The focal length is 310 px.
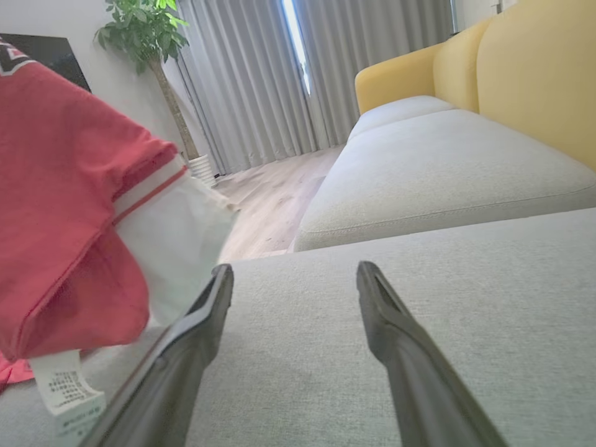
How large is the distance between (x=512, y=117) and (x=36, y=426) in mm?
1245

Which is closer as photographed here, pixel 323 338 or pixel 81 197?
pixel 81 197

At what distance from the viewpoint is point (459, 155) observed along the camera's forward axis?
68.4 centimetres

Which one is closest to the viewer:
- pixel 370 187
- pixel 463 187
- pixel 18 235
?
pixel 18 235

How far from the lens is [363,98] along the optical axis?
2.64 meters

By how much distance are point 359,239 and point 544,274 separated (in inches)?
13.26

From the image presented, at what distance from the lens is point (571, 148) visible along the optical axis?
629 mm

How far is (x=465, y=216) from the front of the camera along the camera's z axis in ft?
1.71

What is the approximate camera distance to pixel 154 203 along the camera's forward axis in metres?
0.21

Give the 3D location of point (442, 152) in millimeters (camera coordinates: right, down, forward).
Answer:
(337, -165, 732)

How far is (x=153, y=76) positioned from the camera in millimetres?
3316

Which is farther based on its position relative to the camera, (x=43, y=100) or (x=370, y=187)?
(x=370, y=187)

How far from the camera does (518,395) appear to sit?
168mm

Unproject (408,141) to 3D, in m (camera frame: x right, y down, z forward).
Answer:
(0.328, -0.241, 0.935)

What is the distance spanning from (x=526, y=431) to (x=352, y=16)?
368.4 centimetres

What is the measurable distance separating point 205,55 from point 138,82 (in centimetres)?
90.3

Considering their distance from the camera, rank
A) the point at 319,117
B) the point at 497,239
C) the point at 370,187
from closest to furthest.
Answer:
1. the point at 497,239
2. the point at 370,187
3. the point at 319,117

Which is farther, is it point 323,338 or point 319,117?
point 319,117

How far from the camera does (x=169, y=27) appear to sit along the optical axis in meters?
2.95

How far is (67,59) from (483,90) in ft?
9.22

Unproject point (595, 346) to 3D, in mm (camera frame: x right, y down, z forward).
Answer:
(187, 77, 183)

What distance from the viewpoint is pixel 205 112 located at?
3.86 metres

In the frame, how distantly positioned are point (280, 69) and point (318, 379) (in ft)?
12.23
